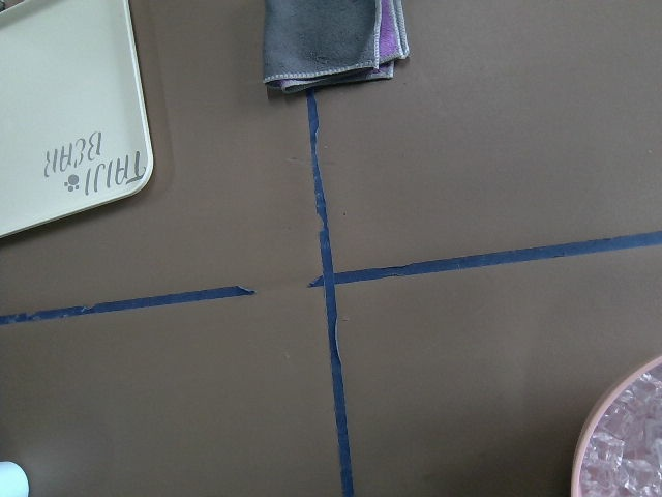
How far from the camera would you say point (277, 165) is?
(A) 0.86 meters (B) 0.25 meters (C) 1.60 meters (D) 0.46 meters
D
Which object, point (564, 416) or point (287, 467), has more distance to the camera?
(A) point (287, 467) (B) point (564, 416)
A
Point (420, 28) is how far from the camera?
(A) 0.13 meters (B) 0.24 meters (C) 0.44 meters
C
